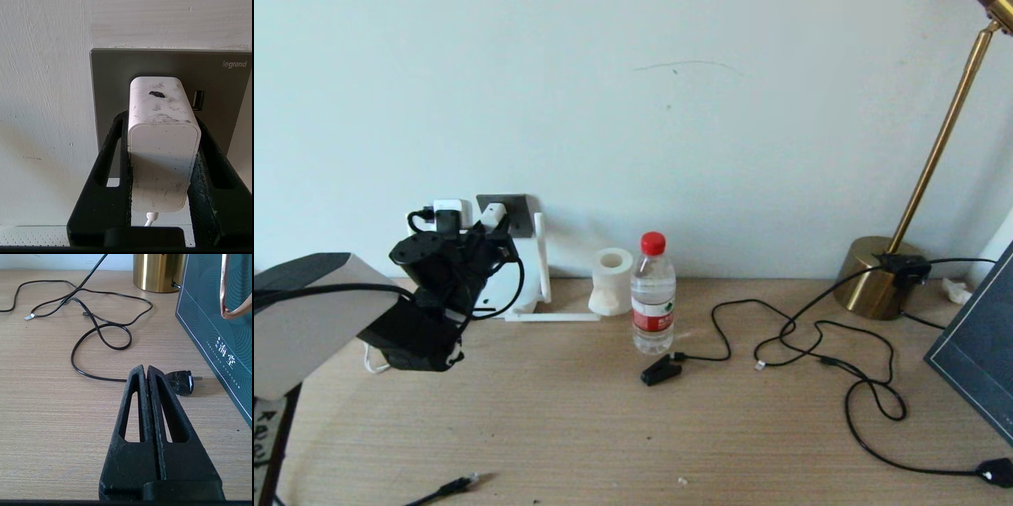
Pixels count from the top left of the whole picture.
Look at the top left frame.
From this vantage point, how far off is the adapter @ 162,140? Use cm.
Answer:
9.3 cm.
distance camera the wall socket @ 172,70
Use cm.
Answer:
12.4 cm.
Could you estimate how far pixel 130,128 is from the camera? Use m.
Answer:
0.092 m.
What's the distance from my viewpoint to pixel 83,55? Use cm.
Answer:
13.1 cm.
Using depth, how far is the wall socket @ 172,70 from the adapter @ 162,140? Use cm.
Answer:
4.9 cm.
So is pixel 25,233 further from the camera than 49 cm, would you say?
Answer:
No.
